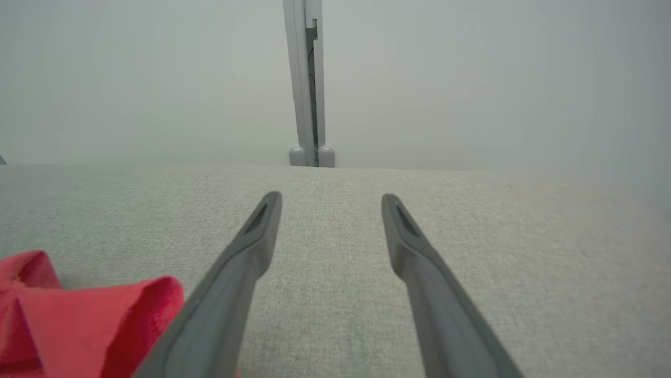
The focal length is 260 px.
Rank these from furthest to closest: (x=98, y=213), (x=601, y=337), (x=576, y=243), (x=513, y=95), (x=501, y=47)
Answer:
(x=513, y=95) > (x=501, y=47) > (x=98, y=213) > (x=576, y=243) > (x=601, y=337)

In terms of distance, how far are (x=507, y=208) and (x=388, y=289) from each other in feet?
0.530

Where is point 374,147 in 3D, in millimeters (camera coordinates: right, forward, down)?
(94, 604, -92)

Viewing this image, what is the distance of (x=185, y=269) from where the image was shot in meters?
0.195

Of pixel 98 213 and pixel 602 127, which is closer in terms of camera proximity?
pixel 98 213

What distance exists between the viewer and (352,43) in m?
0.478

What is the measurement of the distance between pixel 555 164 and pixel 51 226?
2.819 feet

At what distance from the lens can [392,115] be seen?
55.3cm

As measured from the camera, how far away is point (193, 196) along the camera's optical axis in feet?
0.905

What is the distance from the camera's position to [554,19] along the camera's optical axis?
418 millimetres

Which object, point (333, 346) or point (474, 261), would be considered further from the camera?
point (474, 261)

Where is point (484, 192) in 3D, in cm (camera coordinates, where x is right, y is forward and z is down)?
(16.3, 27.5, 0.7)

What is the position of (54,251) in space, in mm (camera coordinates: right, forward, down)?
(-244, 211, 56)

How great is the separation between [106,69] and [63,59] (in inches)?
4.18

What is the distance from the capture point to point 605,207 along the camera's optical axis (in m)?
0.254

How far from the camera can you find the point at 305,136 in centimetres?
59.7

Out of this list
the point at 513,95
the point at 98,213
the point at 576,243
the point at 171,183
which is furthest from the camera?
the point at 513,95

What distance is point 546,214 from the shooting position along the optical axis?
0.800ft

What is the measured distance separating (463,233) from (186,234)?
0.243m

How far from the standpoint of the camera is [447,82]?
1.644 feet

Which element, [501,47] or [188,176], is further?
[501,47]

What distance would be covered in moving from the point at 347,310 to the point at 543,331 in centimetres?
12.5

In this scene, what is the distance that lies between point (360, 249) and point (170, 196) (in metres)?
0.216
